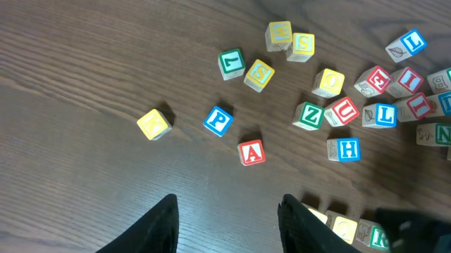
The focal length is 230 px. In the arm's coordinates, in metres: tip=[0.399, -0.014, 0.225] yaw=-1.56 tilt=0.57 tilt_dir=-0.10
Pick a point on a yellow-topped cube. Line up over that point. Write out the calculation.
Yellow-topped cube: at (277, 34)
Going straight down, the gripper lands at: (215, 167)
Offset right in the image ≈ 0.084 m
Offset up in the image ≈ 0.184 m
Image right, in the arm's axes = (cos(yaw), sin(yaw)) = (cos(-1.56), sin(-1.56)) = (0.011, -1.000)
Image up, in the arm's axes = (-sin(yaw), cos(yaw)) = (1.000, 0.011)
Move = offset right × image right + offset up × image up = 0.084 × (0.011, -1.000) + 0.184 × (1.000, 0.011) = (0.185, -0.082) m
New position = tip + move = (0.399, -0.014) + (0.185, -0.082) = (0.584, -0.096) m
Distance to move = √(0.185² + (-0.082)²) = 0.202 m
Already lined up (within 0.02 m)? 0.202 ≥ 0.02, so no
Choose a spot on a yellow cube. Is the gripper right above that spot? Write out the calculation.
Yellow cube: at (153, 125)
Going straight down, the gripper lands at: (215, 167)
Offset right in the image ≈ -0.080 m
Offset up in the image ≈ 0.057 m
Image right, in the arm's axes = (cos(yaw), sin(yaw)) = (cos(-1.56), sin(-1.56)) = (0.011, -1.000)
Image up, in the arm's axes = (-sin(yaw), cos(yaw)) = (1.000, 0.011)
Move = offset right × image right + offset up × image up = -0.080 × (0.011, -1.000) + 0.057 × (1.000, 0.011) = (0.056, 0.081) m
New position = tip + move = (0.399, -0.014) + (0.056, 0.081) = (0.455, 0.067) m
Distance to move = √(0.056² + 0.081²) = 0.098 m
Lined up (within 0.02 m)? 0.098 ≥ 0.02, so no
